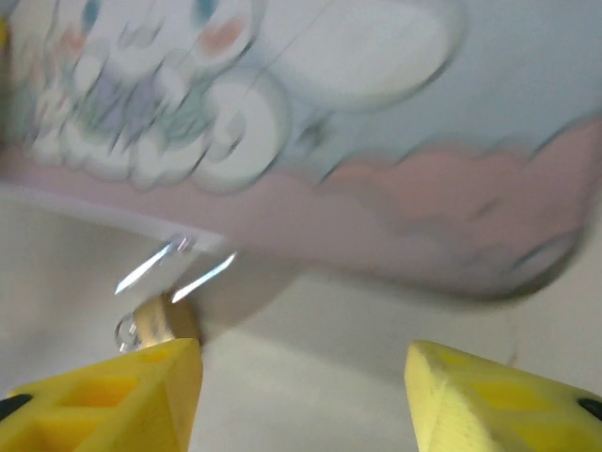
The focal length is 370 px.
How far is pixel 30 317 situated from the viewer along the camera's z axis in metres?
0.21

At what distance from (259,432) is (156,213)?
0.363ft

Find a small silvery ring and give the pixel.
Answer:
(127, 330)

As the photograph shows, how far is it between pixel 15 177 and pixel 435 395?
0.373 ft

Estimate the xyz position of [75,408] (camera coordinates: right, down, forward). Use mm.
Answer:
(-37, 31, 61)

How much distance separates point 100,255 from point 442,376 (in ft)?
0.57

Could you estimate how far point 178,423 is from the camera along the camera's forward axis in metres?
0.08

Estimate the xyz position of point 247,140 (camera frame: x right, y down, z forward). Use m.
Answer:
(-0.009, -0.015, 0.066)

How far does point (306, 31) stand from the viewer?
0.06m

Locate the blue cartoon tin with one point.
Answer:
(394, 122)

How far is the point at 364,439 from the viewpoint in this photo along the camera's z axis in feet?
0.42

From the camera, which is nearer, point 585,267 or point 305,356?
point 585,267

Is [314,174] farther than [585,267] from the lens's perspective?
No

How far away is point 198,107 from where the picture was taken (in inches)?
2.81

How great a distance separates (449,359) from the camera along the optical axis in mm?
80

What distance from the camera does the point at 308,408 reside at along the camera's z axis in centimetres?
13.7

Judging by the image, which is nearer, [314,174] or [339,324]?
[314,174]

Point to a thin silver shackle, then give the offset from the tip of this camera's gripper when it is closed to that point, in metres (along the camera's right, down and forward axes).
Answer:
(175, 266), offset (-0.057, -0.015, 0.073)

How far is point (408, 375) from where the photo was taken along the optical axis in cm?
9.4

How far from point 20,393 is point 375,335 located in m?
0.10

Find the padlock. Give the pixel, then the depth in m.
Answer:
(166, 318), 0.152 m
